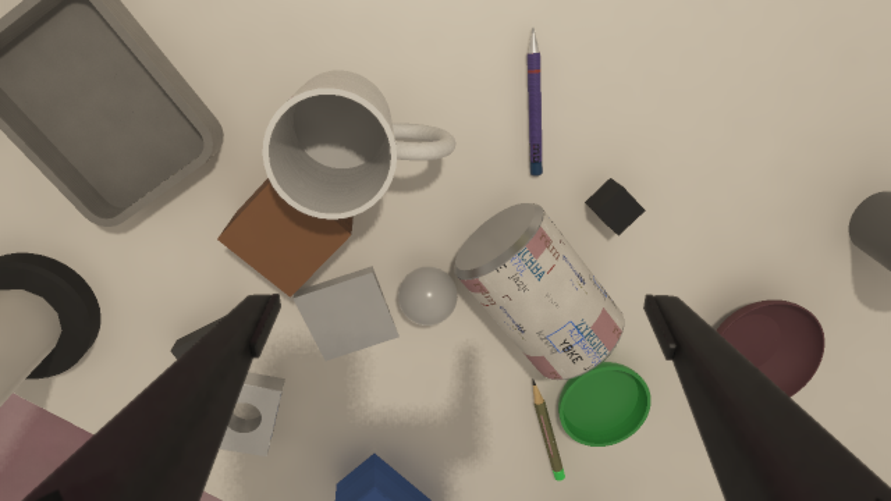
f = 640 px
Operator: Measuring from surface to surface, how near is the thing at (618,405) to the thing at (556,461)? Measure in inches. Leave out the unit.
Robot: 0.3
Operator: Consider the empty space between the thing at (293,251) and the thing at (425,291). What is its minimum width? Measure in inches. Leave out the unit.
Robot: 2.2
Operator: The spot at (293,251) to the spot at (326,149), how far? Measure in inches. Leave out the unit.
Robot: 3.1
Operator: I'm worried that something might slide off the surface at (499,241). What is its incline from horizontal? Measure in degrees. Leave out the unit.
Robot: 90
